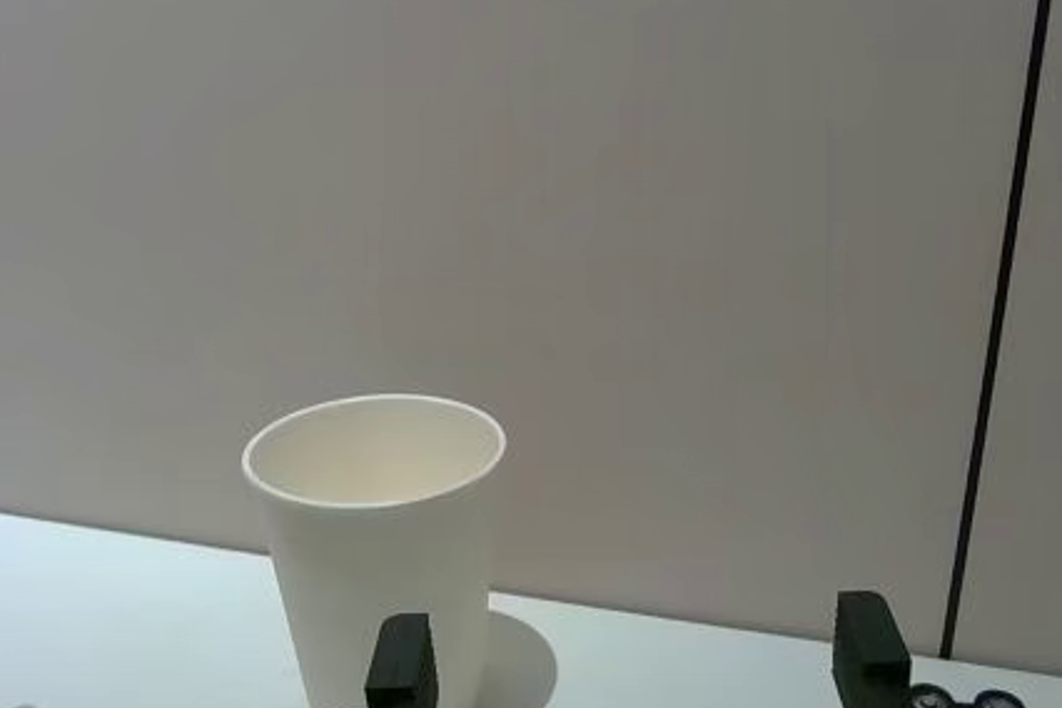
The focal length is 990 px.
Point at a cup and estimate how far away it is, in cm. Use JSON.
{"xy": [377, 554], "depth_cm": 31.7}
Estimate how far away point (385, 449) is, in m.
0.386
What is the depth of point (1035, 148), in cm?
34.2
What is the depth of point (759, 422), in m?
0.400
